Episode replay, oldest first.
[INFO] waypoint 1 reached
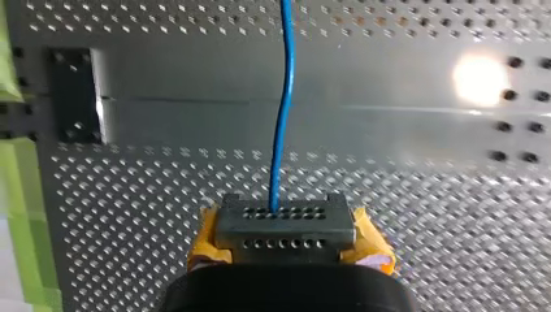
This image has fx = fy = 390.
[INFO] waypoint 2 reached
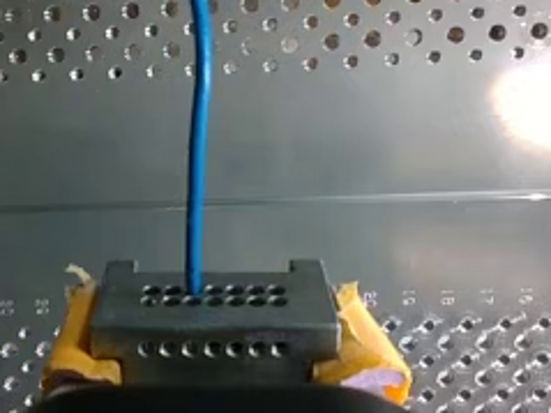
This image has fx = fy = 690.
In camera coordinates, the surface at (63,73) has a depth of 13.8 in.
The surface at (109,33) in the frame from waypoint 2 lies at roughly 13.8 in from the camera.
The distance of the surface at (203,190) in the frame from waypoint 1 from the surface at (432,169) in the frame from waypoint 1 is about 9.7 in.
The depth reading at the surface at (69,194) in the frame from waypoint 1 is 17.9 in.
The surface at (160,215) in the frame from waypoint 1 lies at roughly 17.8 in from the camera.
